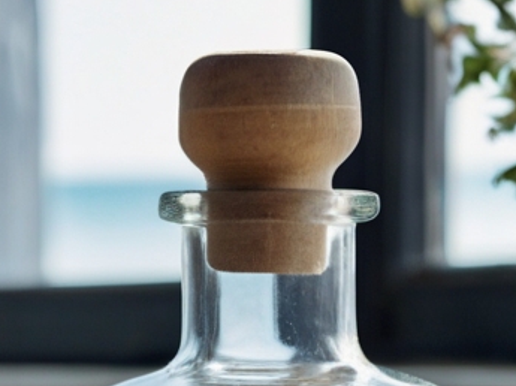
width across the wooden cork stopper @ (x=269, y=150)	2.4 inches
